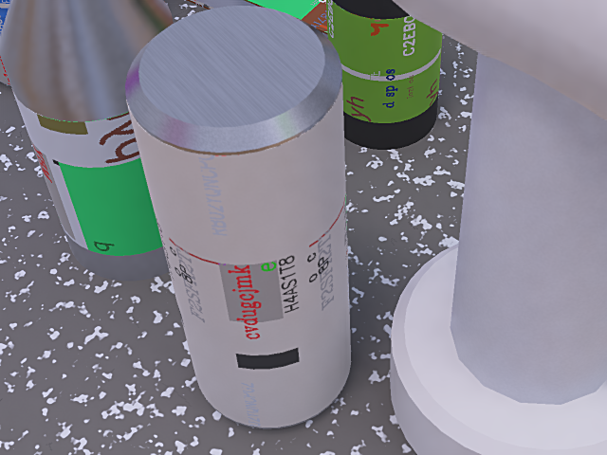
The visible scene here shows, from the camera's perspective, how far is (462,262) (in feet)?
0.89

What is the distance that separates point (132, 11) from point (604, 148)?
0.504 feet

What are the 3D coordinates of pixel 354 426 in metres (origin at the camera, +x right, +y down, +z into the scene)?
(0.017, 0.065, 0.324)

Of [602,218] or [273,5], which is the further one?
[273,5]

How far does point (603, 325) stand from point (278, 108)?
105mm

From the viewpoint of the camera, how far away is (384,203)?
0.39 m

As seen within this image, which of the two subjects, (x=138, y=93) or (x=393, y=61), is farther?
(x=393, y=61)

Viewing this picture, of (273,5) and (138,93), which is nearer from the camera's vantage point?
(138,93)

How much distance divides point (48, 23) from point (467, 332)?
0.15 metres

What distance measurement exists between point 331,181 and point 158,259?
0.421 feet

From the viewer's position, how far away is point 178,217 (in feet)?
0.82

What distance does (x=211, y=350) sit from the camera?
0.29 meters

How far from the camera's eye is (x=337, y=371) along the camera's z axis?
315 mm

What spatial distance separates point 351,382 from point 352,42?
0.413 feet

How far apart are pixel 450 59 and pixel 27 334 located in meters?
0.22

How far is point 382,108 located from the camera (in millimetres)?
388

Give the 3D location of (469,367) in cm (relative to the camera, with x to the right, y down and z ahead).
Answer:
(4.9, 4.1, 29.3)

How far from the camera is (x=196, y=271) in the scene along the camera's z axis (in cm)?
26.4

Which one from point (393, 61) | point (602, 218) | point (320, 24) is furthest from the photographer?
point (320, 24)

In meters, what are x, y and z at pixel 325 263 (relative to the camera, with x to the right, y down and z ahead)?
(0.006, 0.010, 0.271)

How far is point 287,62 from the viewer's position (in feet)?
0.78

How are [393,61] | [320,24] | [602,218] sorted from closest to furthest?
[602,218], [393,61], [320,24]

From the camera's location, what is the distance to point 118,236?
1.144ft
